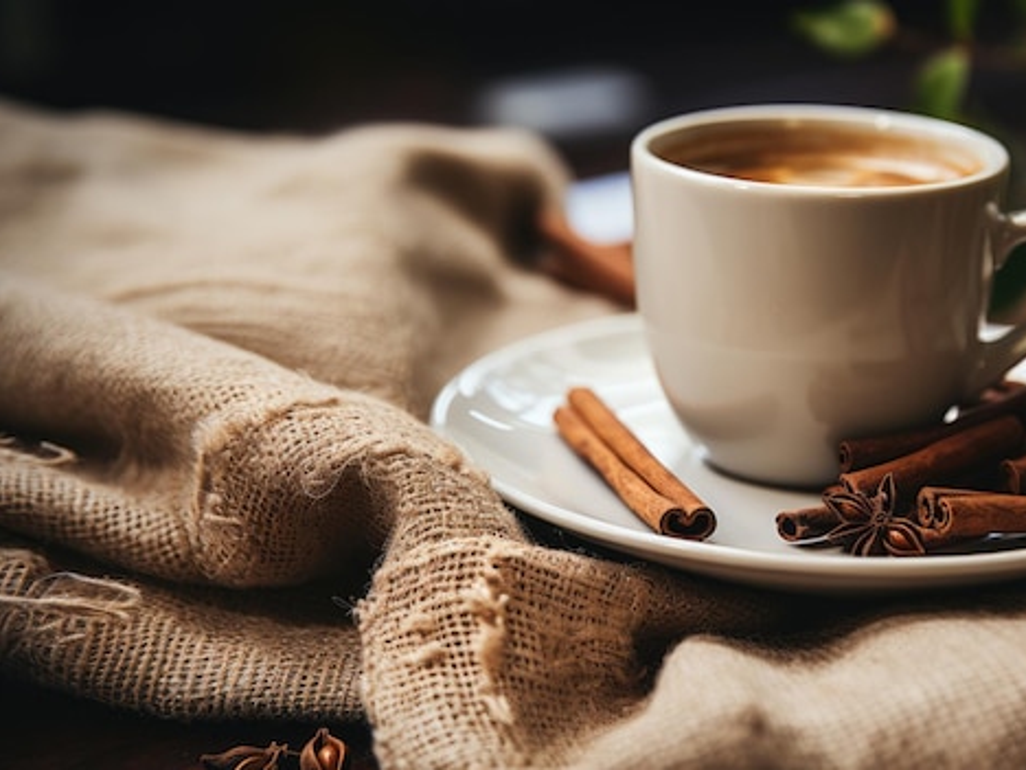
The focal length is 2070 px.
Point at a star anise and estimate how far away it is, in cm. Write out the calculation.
Position in the image: (871, 523)
Edge pixels: (823, 501), (924, 549)
Apparent size = sqrt((924 - 823)**2 + (549 - 501)**2) = 112 px
Physical size ~ 2.1 cm
Depth = focal length * physical size / apparent size = 2070 * 2.1 / 112 = 38.8 cm
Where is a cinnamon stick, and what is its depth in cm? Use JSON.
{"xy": [987, 411], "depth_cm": 42.3}
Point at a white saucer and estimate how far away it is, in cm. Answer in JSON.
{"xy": [748, 512], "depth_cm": 41.5}
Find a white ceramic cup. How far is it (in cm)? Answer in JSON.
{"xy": [825, 281], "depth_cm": 40.0}
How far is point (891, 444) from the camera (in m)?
0.414
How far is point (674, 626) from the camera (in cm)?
38.4
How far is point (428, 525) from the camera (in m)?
0.375
